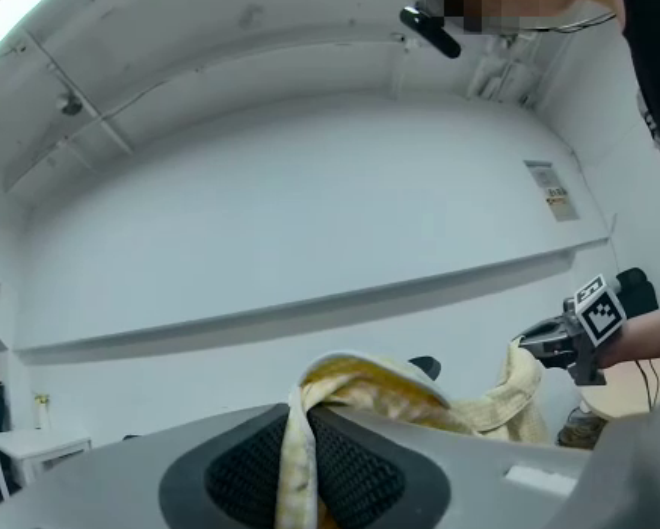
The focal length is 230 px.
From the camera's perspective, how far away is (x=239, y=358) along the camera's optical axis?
110.3 centimetres

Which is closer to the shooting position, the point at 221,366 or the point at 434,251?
the point at 221,366

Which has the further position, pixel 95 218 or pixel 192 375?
pixel 95 218

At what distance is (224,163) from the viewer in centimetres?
138.5

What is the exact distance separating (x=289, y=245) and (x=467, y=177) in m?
1.289

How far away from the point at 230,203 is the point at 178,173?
1.762 ft

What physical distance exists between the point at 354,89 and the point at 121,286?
2.254 m

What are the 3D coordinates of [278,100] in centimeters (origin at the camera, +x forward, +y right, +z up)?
(160.8, -37.2, 131.7)

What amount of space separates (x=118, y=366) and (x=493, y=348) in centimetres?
236.2

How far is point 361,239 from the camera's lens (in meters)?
1.236

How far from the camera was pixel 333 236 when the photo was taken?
1233 mm

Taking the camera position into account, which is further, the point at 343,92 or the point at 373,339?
the point at 343,92

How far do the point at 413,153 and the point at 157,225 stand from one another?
5.736 feet

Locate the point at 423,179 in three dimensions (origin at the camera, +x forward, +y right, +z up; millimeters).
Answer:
(1407, 600, 547)

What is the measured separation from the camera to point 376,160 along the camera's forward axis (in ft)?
4.693

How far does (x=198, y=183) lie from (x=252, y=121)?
0.642 metres

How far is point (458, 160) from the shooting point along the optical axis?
1496 mm

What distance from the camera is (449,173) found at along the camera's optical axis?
1.447 m

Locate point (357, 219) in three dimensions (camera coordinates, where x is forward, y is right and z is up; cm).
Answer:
(127.5, 15.2, 24.8)

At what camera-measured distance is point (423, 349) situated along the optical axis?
114.3 centimetres

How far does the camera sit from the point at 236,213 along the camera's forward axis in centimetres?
126.1
